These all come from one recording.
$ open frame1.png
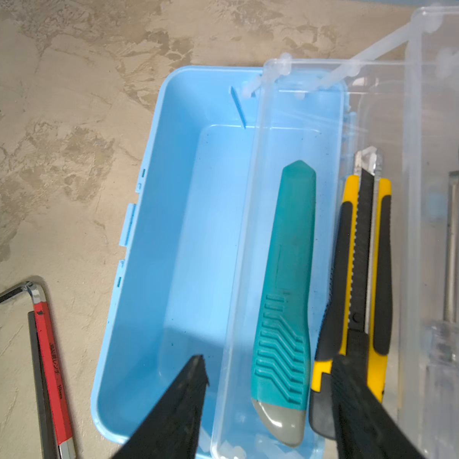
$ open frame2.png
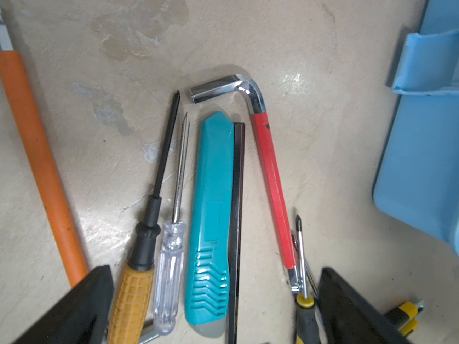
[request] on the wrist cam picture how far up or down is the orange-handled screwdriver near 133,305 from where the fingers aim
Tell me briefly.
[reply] That's 6.0 centimeters down, gripper frame.
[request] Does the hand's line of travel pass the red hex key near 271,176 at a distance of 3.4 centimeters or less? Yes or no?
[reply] No
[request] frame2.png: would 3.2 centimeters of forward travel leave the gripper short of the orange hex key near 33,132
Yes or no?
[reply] Yes
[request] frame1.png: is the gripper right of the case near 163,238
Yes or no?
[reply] Yes
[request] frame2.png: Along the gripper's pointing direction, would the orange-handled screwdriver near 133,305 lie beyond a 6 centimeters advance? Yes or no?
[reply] No
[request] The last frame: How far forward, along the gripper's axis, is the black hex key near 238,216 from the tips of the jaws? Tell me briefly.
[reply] The black hex key near 238,216: 7.5 centimeters.
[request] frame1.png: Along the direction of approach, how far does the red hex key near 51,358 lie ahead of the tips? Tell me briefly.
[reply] About 11.3 centimeters along the axis.
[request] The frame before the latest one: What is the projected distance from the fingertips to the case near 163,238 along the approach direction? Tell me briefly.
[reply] Something like 14.6 centimeters.
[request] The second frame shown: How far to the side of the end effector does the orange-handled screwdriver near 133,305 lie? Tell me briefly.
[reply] Best guess: 4.8 centimeters to the left.
